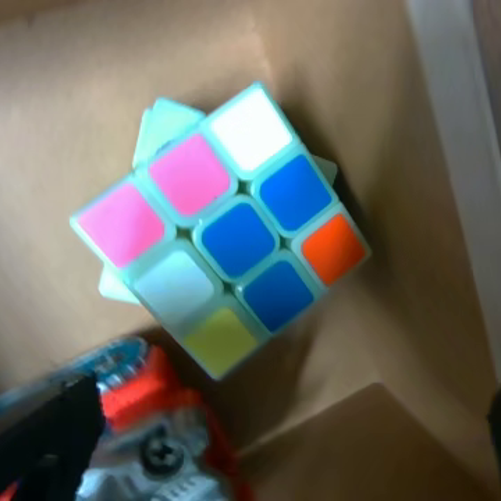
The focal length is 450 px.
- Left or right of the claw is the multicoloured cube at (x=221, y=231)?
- Left
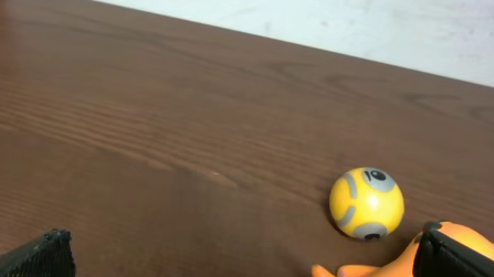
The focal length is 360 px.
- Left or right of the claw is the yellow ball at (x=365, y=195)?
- Right
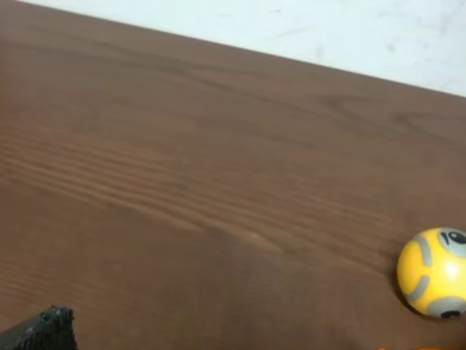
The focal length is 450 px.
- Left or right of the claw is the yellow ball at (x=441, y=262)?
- Right
